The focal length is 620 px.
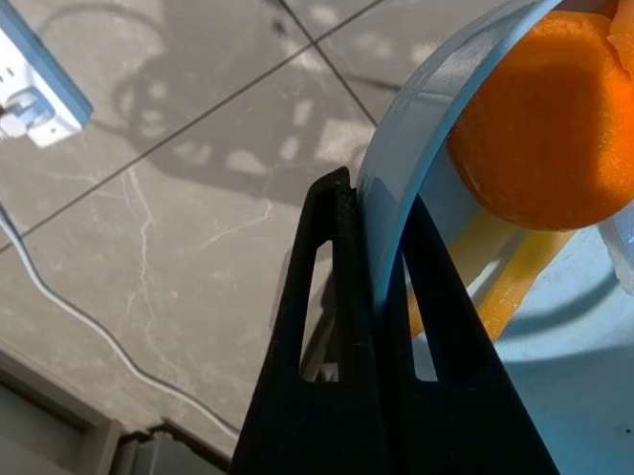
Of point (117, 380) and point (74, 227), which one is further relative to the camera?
point (117, 380)

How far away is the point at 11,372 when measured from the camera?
0.90 m

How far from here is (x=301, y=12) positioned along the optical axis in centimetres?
52.3

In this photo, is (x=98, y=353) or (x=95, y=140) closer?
(x=95, y=140)

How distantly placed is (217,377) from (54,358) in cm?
23.4

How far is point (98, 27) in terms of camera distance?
0.54 m

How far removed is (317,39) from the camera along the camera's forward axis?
538 millimetres

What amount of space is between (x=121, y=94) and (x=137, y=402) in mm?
533

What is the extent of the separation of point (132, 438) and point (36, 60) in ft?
2.15

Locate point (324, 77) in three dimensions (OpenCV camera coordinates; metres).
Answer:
(0.007, -0.146, 0.563)

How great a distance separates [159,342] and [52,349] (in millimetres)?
158

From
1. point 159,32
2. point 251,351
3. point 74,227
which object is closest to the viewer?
point 159,32

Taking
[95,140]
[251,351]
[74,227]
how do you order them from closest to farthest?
[95,140] → [74,227] → [251,351]

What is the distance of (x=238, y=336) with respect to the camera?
818 millimetres

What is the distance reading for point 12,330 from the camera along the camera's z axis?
0.83m

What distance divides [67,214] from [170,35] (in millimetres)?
260

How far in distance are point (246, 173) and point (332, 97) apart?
0.12m

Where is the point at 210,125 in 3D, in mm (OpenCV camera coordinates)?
(-103, -109, 600)

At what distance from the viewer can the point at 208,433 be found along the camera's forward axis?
0.99m

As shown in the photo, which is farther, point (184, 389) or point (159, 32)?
point (184, 389)

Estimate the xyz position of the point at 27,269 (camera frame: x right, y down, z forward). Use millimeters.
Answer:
(-354, 38, 751)

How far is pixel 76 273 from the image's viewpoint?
752 mm

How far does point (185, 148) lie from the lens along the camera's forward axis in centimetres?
62.0
